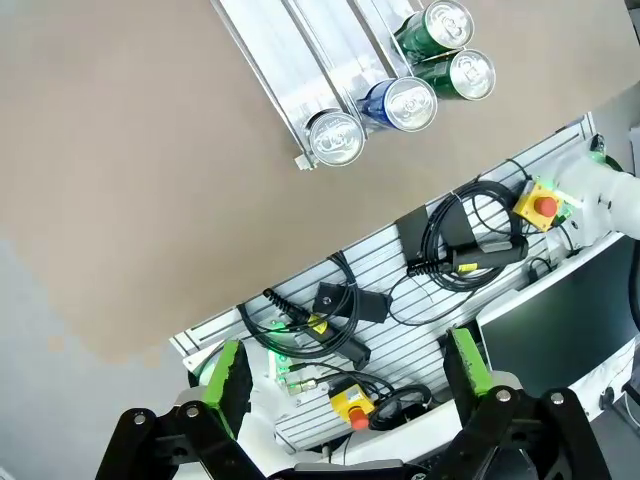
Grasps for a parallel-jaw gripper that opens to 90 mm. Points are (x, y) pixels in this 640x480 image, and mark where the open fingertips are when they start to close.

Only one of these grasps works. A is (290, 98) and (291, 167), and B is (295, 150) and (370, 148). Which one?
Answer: B

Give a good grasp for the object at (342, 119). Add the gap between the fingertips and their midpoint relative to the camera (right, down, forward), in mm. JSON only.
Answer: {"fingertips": [[316, 168], [350, 105]], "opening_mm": 74, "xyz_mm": [14, -110, 359]}

